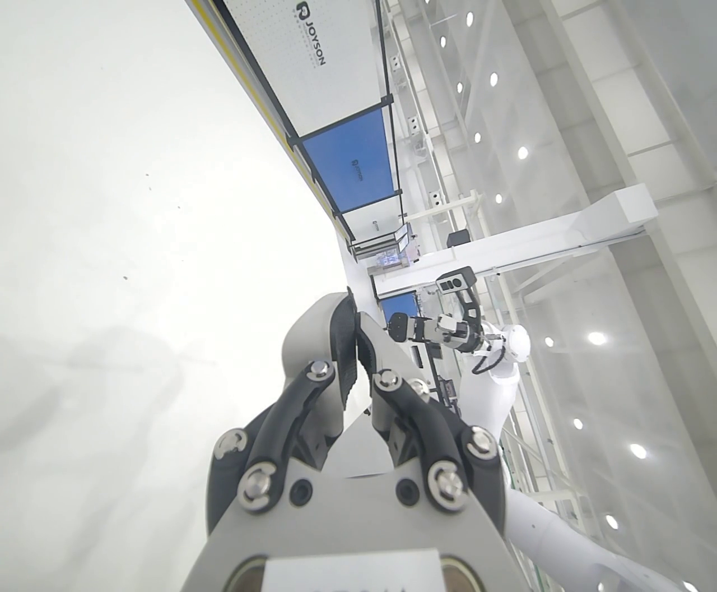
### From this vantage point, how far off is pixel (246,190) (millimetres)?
The camera is separated from pixel (246,190) by 338 mm.

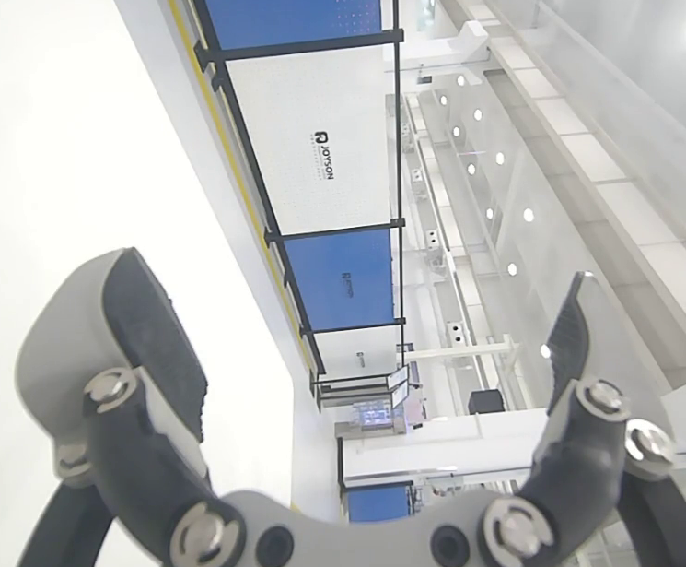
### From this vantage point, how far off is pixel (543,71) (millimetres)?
The camera is separated from pixel (543,71) by 5384 mm.

